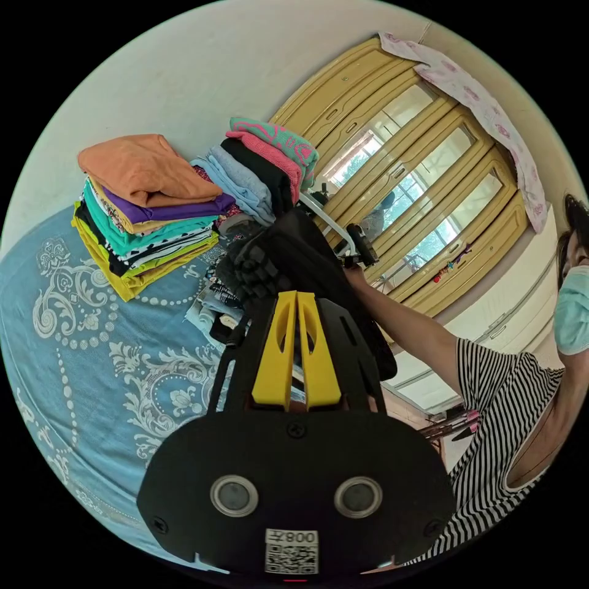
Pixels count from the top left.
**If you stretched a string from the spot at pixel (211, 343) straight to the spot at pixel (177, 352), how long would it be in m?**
0.141

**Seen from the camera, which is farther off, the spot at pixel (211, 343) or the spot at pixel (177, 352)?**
spot at pixel (211, 343)

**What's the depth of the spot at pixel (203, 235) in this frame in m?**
0.738

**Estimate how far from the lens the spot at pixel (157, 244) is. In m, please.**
0.502

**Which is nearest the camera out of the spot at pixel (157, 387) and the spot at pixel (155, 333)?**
spot at pixel (157, 387)

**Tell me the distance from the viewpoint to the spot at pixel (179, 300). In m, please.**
0.610

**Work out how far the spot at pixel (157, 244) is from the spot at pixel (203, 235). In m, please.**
0.266

